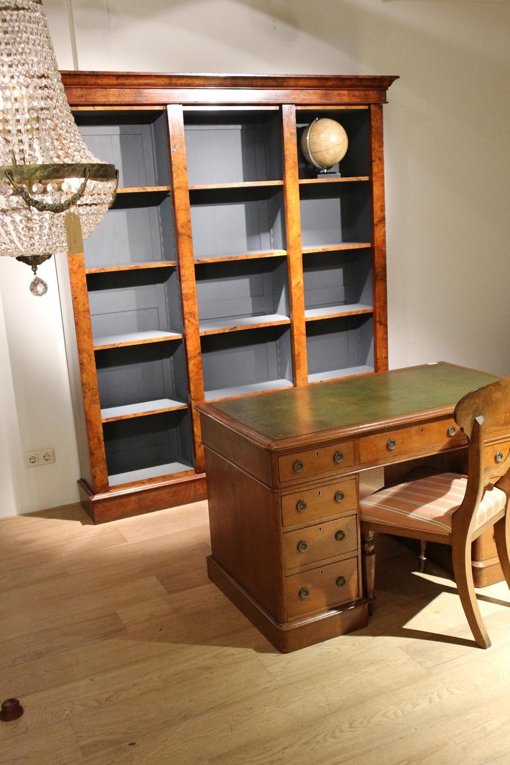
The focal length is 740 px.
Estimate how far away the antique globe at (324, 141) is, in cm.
446.1
